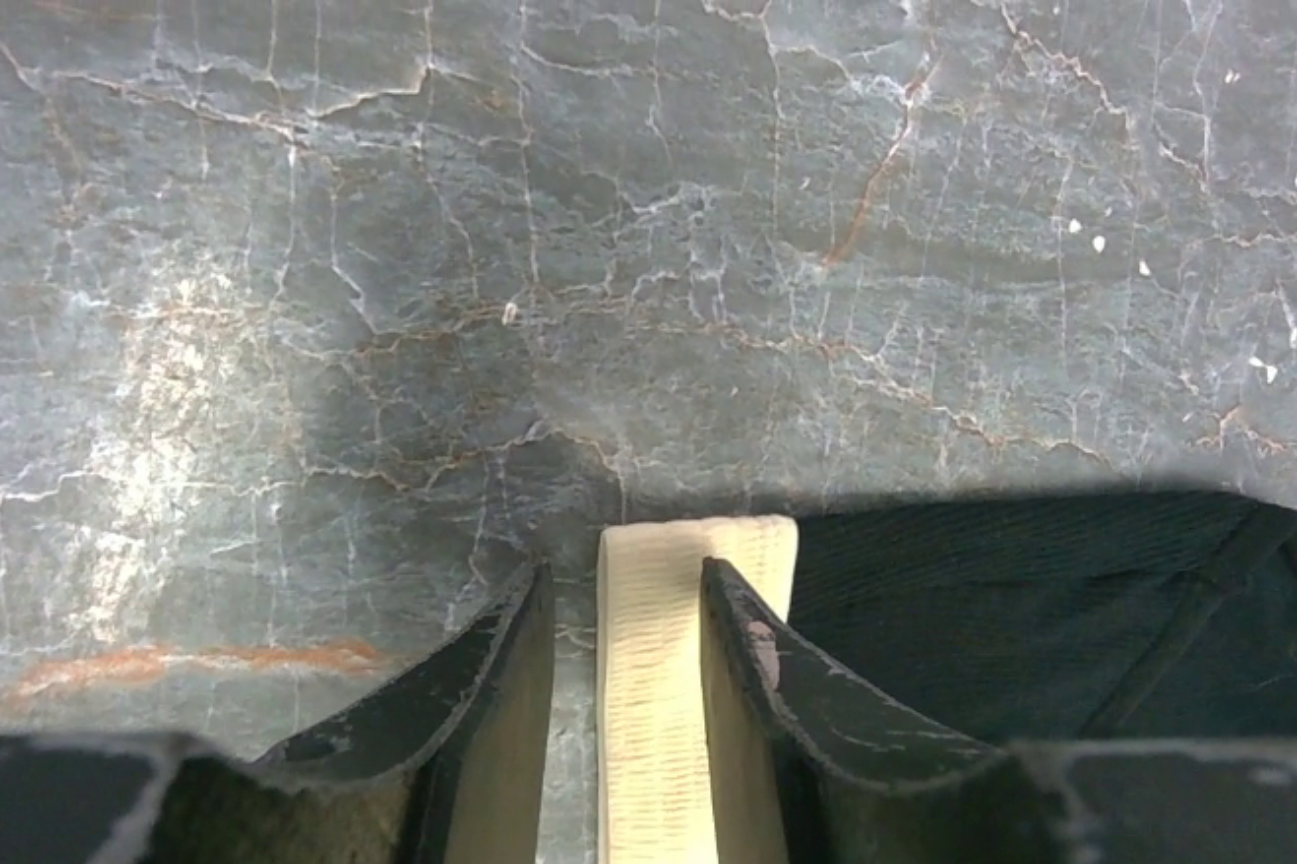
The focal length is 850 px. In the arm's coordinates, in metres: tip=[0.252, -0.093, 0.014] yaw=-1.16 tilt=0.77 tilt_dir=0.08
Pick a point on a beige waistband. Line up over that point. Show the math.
Beige waistband: pixel (654, 786)
Spot straight below the gripper: (619, 576)
Error right in the picture ≈ 0.007 m
Error up in the picture ≈ -0.042 m
Picture right, in the arm's axes = (cos(yaw), sin(yaw)) = (cos(-1.16), sin(-1.16)) = (0.399, -0.917)
Picture up, in the arm's axes = (-sin(yaw), cos(yaw)) = (0.917, 0.399)
Move = error right * picture right + error up * picture up = 0.007 * (0.399, -0.917) + (-0.042) * (0.917, 0.399) = (-0.036, -0.023) m
Target = tip + move = (0.252, -0.093) + (-0.036, -0.023) = (0.216, -0.116) m
Distance to move = sqrt((-0.036)^2 + (-0.023)^2) = 0.043 m
Lined up already (within 0.02 m)? 0.043 >= 0.02, so no
